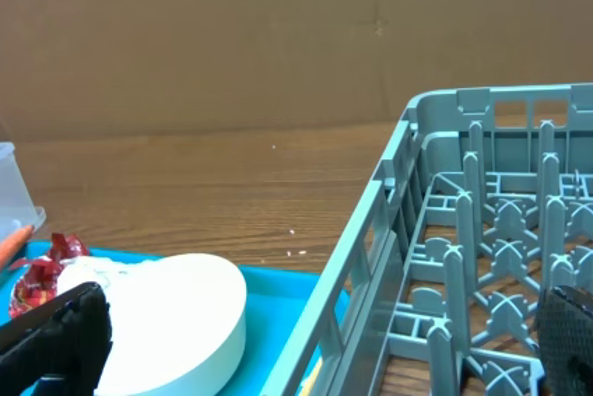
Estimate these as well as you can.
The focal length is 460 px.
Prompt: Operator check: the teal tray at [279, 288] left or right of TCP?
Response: The teal tray at [279, 288]? left.

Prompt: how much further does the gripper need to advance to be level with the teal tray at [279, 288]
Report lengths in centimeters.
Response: I'd say 21.0 centimeters.

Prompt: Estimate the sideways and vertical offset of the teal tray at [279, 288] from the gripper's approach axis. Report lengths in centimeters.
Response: It's 3.7 centimeters left and 18.7 centimeters down.

